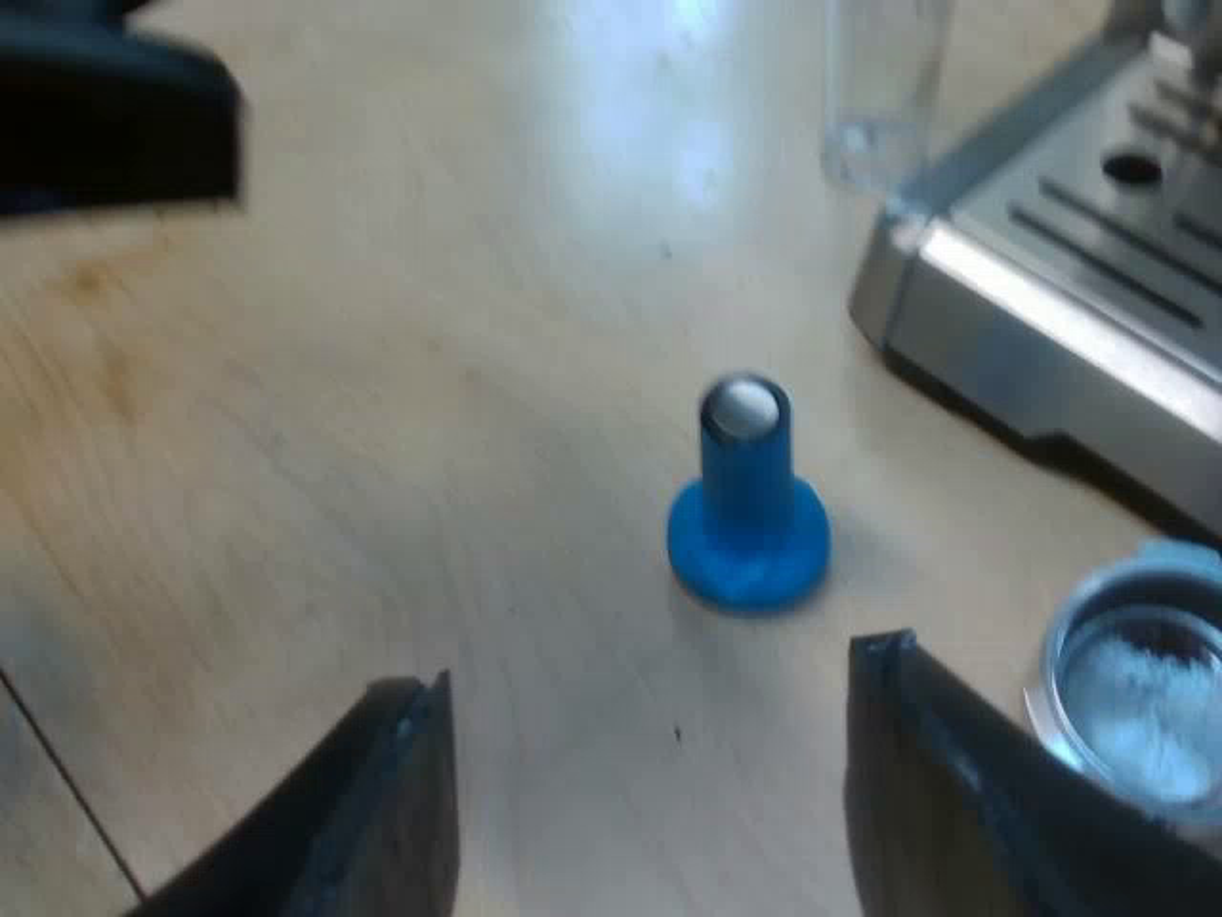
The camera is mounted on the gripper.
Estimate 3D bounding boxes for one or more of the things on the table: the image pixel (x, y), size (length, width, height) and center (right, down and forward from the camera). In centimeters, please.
1. blue plastic tamper: [749, 535]; [4.7, 3.8, 7.0]; [3.9, 1.5, 33.3] cm

